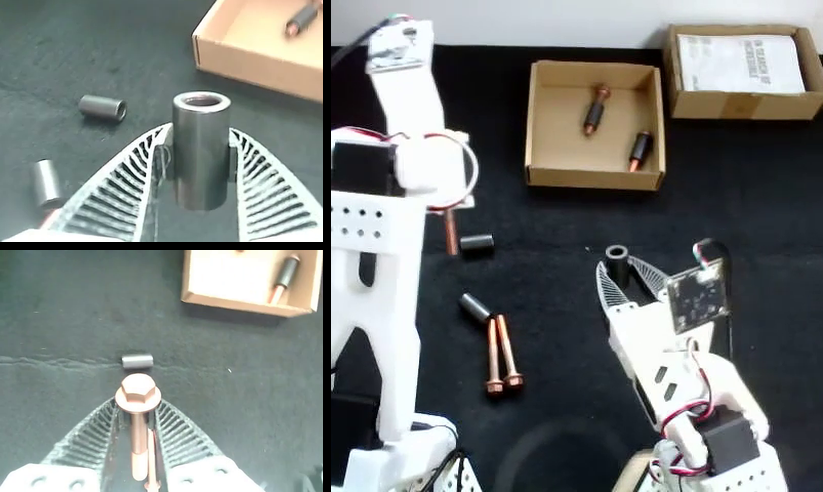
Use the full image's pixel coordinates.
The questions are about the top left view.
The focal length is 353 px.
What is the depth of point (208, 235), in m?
0.237
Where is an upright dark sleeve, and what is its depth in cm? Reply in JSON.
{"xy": [202, 148], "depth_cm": 11.9}
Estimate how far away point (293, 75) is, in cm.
28.9
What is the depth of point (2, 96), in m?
0.324
